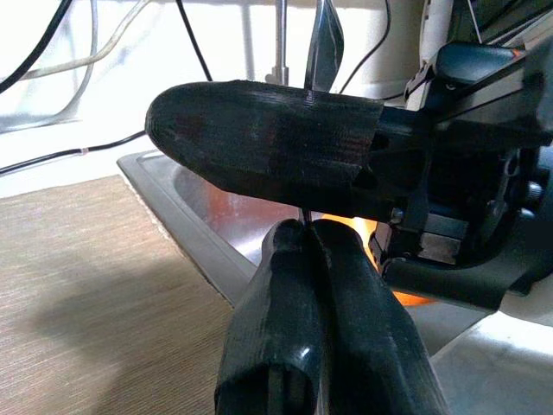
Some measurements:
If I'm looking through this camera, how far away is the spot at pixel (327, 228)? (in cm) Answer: about 9.8 centimetres
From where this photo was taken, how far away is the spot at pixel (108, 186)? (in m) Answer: about 0.354 metres
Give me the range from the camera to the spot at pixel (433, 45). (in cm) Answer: about 63.9 centimetres
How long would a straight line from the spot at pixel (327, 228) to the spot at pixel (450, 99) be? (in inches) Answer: about 1.8 inches
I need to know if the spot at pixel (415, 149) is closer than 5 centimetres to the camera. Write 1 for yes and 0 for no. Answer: 0
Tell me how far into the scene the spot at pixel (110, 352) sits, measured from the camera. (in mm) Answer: about 169 millimetres
